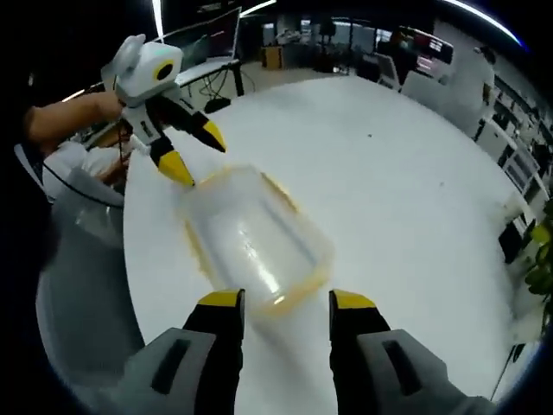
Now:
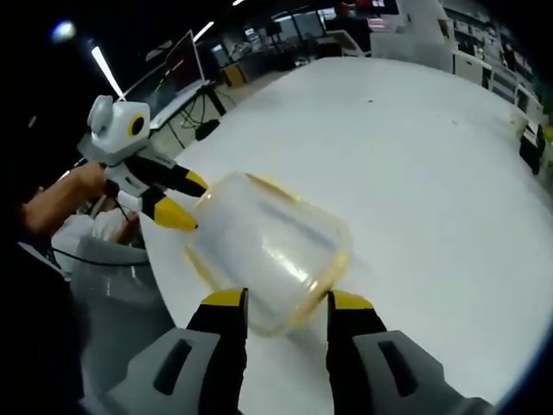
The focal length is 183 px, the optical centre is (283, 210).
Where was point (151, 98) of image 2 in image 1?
[187, 49]
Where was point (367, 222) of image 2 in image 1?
[303, 243]
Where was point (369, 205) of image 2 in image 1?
[312, 229]
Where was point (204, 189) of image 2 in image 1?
moved
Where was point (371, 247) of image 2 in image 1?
[296, 265]
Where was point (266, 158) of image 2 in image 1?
[250, 154]
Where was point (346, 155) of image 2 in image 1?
[318, 178]
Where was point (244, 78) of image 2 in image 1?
[280, 63]
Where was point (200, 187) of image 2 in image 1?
moved
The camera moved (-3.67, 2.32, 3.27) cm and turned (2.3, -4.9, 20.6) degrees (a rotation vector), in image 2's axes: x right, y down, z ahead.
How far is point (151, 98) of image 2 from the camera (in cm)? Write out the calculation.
In image 1: (187, 49)
Lens distortion: too large to triangulate
Depth ≈ 316.6 cm
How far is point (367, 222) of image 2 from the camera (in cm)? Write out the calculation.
In image 1: (303, 243)
Lens distortion: too large to triangulate
Depth ≈ 19.8 cm
